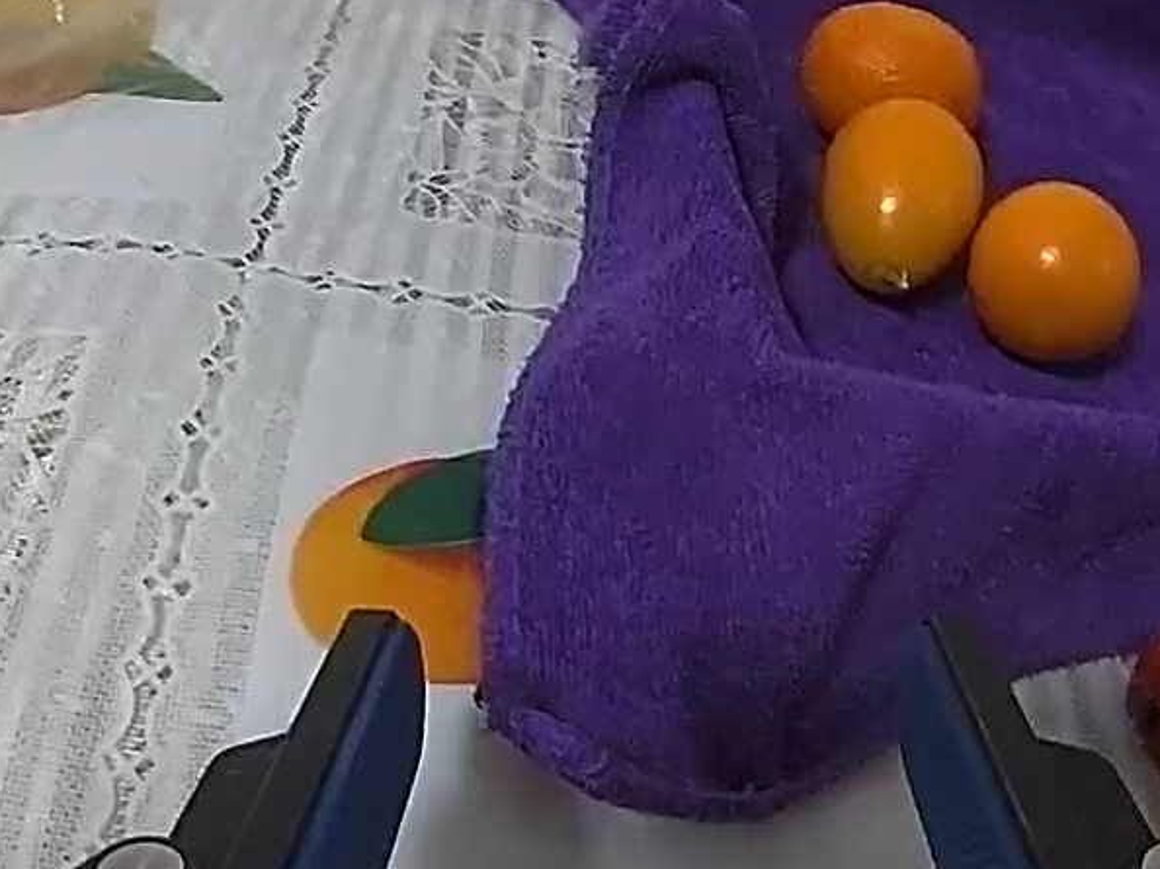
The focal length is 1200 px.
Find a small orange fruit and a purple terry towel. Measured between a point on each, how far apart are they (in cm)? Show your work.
Small orange fruit: at (1053, 252), depth ≈ 21.1 cm
Purple terry towel: at (750, 473), depth ≈ 15.4 cm
Gap in the image plane ≈ 6.8 cm
Depth gap = 21.1 - 15.4 = 5.7 cm
Total distance = sqrt(gap in the image plane^2 + depth gap^2) = sqrt(6.8^2 + 5.7^2) = 8.9 cm
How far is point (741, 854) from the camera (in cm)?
14.3
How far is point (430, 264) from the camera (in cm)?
21.3
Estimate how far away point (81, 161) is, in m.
0.21
